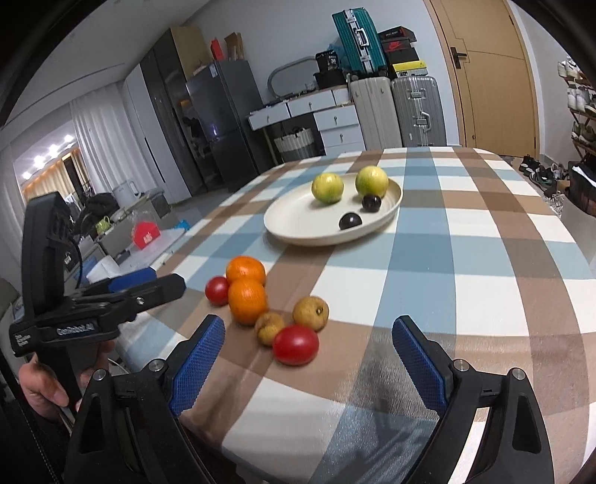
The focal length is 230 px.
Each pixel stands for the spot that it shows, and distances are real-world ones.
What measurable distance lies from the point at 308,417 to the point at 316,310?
78 mm

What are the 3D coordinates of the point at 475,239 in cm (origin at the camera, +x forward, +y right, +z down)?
(20.2, 18.2, -2.1)

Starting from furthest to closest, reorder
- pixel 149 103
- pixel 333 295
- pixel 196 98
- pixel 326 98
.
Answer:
pixel 149 103
pixel 196 98
pixel 326 98
pixel 333 295

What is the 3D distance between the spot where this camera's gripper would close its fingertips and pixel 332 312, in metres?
0.06

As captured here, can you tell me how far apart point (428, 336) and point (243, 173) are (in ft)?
7.77

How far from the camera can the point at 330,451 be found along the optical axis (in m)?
0.10

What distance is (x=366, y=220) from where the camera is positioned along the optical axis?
0.28 metres

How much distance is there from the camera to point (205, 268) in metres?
0.31

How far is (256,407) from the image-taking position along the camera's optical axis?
0.442ft

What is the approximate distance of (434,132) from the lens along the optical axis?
1291mm

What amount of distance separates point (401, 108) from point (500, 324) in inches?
66.90

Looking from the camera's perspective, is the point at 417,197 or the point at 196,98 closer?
the point at 417,197

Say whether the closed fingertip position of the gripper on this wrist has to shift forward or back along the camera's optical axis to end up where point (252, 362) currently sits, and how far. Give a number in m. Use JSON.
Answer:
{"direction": "forward", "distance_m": 0.039}

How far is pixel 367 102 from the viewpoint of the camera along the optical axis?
135.9cm

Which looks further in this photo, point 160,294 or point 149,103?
point 149,103

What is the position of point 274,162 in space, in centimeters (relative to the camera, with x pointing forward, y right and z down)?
(224.5, -36.4, -100.4)

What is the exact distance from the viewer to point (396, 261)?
21.5 centimetres

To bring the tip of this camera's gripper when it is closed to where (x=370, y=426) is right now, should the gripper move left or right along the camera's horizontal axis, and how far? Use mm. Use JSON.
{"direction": "right", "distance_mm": 36}

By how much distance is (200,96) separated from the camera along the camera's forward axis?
1692 mm

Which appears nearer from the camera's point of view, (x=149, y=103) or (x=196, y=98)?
(x=196, y=98)

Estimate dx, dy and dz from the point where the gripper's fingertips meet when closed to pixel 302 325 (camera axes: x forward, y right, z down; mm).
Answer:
(31, -6, 12)

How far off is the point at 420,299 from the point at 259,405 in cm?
15.0

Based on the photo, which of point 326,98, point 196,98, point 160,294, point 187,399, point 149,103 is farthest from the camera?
point 149,103

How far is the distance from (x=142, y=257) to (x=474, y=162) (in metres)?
1.12

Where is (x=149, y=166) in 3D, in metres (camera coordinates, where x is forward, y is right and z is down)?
(2.680, -2.439, -1.403)

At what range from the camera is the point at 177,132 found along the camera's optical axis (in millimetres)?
2178

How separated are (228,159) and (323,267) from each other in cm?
232.6
